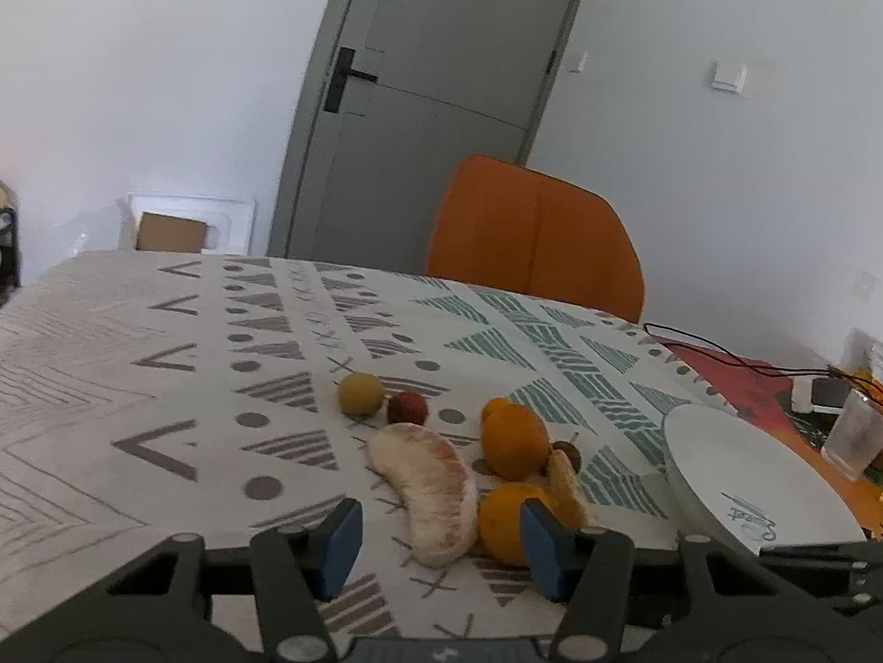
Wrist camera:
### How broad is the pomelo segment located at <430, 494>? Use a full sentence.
The real-world width of the pomelo segment located at <430, 494> is close to 3.6 centimetres.

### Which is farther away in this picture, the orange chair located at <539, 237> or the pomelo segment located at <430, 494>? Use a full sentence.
When the orange chair located at <539, 237> and the pomelo segment located at <430, 494> are compared by camera distance, the farther is the orange chair.

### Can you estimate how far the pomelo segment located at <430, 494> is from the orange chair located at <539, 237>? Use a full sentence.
The estimated distance from the pomelo segment located at <430, 494> to the orange chair located at <539, 237> is 75.1 centimetres.

